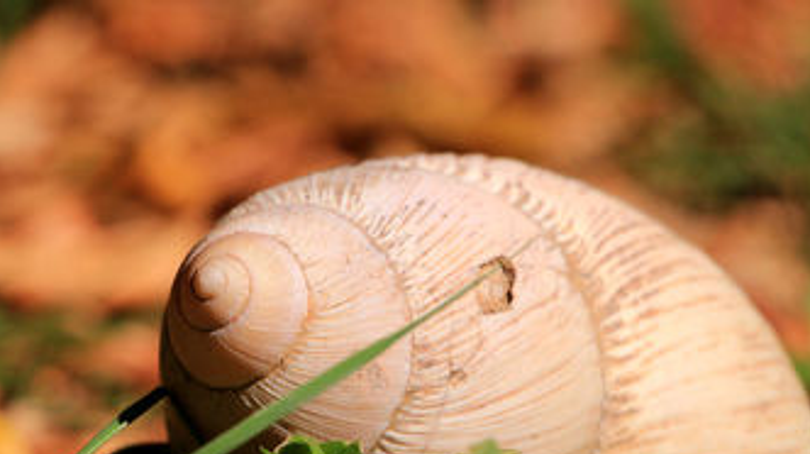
The camera is separated from the snail shell at [494, 360] by 11.3 centimetres.
